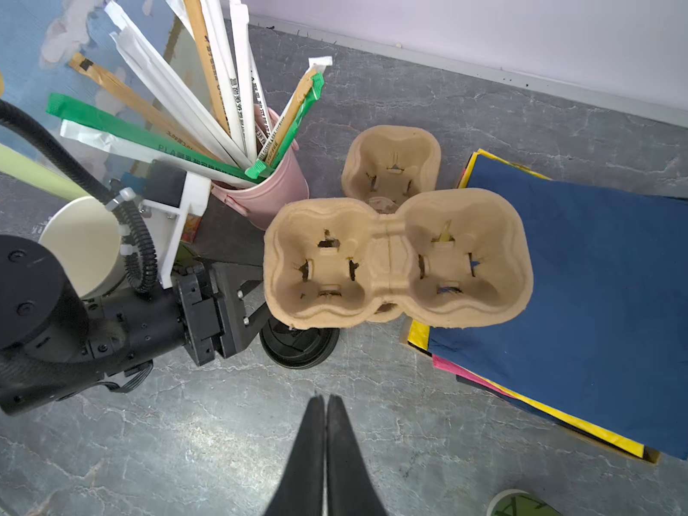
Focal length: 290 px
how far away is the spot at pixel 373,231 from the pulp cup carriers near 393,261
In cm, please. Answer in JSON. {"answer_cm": 2.9}
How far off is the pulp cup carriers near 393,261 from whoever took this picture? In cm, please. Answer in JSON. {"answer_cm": 25.2}
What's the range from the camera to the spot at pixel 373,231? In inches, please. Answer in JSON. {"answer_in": 10.0}
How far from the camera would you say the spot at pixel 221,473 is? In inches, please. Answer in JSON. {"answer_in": 12.5}
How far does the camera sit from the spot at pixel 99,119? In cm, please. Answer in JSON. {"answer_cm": 19.6}
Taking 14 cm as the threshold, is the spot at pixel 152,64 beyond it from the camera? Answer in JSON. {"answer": true}
